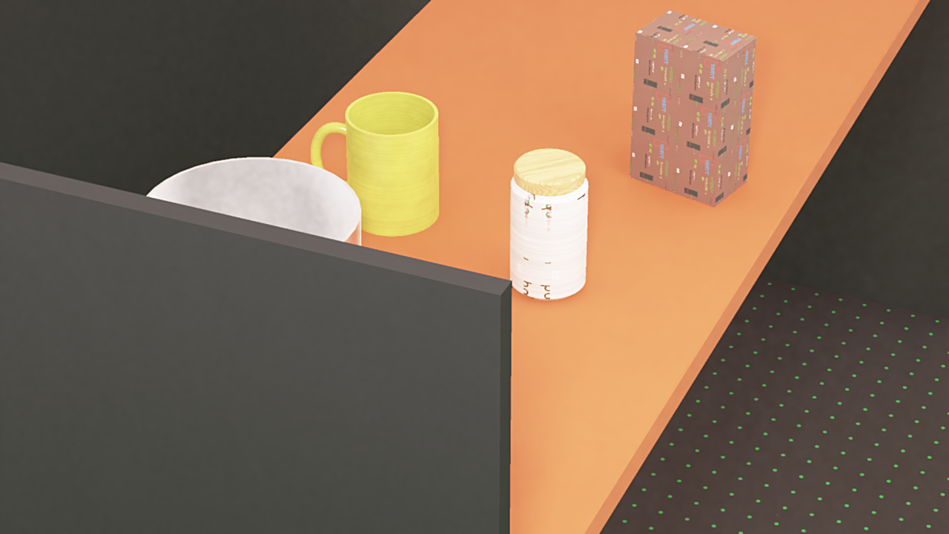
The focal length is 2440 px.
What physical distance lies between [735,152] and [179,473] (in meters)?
0.790

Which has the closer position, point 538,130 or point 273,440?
point 273,440

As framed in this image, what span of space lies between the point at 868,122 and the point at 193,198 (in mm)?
1655

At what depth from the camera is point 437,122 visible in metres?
2.341

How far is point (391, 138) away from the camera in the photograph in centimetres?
231.0

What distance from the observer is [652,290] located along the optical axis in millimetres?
2286

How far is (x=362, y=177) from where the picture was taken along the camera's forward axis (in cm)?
234.4

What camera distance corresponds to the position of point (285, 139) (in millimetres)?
3378

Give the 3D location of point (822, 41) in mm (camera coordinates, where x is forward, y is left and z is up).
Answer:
(2717, -388, 251)

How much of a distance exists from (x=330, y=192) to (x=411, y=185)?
119 mm

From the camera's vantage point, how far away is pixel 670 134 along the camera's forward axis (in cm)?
240.5

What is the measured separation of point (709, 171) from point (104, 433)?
0.778m

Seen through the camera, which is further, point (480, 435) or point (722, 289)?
point (722, 289)

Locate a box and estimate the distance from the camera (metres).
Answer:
(692, 107), 2.373 metres

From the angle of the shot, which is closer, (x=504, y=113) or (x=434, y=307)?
(x=434, y=307)

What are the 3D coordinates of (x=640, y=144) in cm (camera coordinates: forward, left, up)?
(243.4, -16.6, 12.2)

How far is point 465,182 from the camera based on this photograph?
8.056ft

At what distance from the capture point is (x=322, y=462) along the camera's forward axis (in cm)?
177.5
